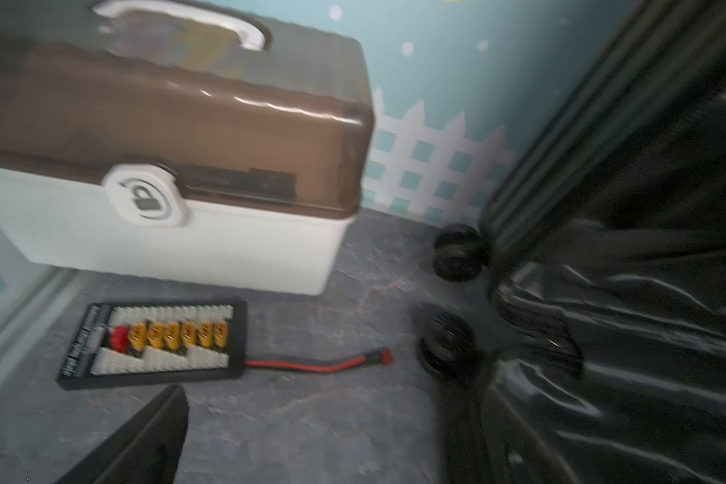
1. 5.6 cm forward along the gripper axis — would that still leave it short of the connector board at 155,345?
Yes.
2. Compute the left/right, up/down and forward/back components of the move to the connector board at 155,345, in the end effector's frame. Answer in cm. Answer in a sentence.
It's 15.2 cm left, 11.5 cm down and 13.4 cm forward.
